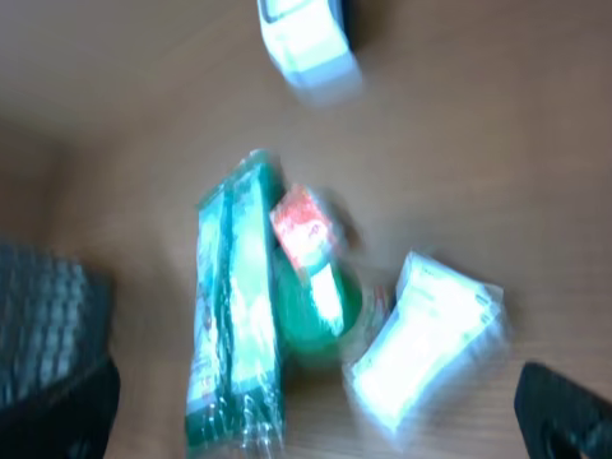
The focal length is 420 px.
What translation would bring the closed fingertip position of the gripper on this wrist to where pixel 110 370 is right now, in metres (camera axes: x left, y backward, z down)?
(0.046, 0.001, -0.003)

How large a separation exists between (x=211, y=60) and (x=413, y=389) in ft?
1.956

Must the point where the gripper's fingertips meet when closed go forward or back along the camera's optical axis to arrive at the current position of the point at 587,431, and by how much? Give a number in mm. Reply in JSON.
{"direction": "back", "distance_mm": 26}

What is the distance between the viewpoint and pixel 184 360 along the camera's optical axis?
1.681 feet

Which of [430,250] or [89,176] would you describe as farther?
[89,176]

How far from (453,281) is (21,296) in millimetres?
556

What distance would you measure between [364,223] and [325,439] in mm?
197

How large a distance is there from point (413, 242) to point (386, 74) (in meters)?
0.191

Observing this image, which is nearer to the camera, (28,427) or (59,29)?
(28,427)

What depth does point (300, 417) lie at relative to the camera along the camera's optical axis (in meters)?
0.384

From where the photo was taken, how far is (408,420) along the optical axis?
0.322m

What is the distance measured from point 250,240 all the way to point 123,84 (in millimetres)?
540

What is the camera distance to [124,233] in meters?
0.700

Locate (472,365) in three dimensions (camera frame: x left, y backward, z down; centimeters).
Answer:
(-12.4, -30.3, 10.1)

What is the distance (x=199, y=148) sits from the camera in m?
0.625

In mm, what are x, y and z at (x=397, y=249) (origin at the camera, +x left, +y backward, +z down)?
(-82, -370, 18)

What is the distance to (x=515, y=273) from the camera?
30.2cm

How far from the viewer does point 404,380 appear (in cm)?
30.3

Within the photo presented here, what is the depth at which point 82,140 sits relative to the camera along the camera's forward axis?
0.949m

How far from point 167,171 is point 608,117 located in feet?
1.902

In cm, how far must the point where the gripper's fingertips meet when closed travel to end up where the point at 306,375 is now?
31.6

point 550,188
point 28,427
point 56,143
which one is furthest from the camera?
point 56,143

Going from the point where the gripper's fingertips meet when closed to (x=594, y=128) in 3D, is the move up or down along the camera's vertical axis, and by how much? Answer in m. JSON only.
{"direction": "up", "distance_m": 0.109}

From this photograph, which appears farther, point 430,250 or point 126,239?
point 126,239

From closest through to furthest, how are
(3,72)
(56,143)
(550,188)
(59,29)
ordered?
(550,188)
(59,29)
(3,72)
(56,143)

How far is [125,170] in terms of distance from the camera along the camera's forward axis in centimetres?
76.6

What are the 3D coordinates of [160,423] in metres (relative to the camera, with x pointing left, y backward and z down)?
(0.178, -0.507, 0.237)
